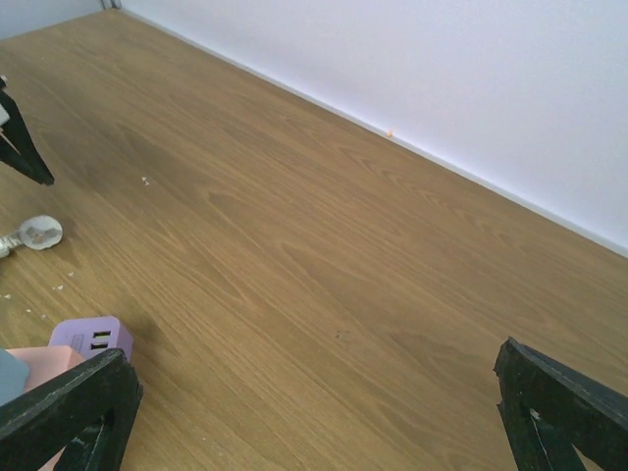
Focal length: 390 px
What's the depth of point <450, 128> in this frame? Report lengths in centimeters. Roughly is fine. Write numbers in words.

Forty-eight centimetres

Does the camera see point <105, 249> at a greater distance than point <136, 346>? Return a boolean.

True

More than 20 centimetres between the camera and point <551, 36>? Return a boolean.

True

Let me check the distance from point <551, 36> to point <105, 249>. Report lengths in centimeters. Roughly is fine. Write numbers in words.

Forty-seven centimetres

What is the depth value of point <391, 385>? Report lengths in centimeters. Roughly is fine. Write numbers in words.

Thirty centimetres

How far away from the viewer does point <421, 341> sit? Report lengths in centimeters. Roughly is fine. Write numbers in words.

Thirty-three centimetres

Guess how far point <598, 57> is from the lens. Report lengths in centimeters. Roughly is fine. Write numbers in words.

Thirty-four centimetres

